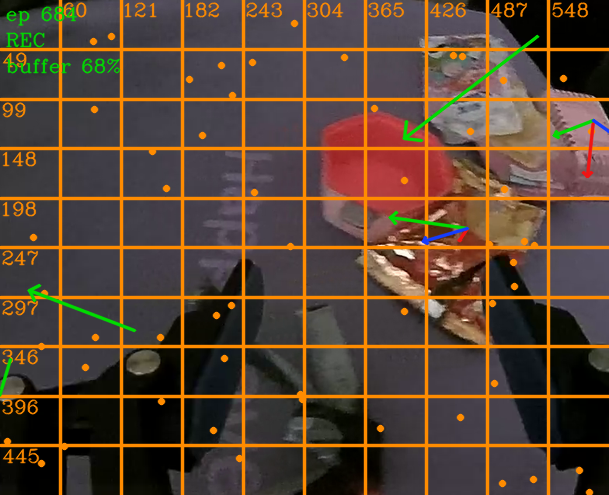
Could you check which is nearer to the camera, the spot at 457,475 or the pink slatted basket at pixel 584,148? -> the spot at 457,475
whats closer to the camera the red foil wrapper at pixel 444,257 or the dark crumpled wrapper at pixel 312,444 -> the dark crumpled wrapper
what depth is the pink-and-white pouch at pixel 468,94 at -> 29.1 centimeters
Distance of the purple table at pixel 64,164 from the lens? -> 24.1 centimeters
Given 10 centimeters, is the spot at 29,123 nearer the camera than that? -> no
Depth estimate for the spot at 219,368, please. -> 9.0 centimeters
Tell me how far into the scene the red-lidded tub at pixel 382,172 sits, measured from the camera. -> 25.5 centimeters
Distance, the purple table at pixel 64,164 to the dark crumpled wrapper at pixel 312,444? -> 19.2 centimeters
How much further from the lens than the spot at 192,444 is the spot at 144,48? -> 23.2 centimeters
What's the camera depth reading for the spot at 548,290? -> 23.5 centimeters
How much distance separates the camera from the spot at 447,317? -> 21.3 centimeters
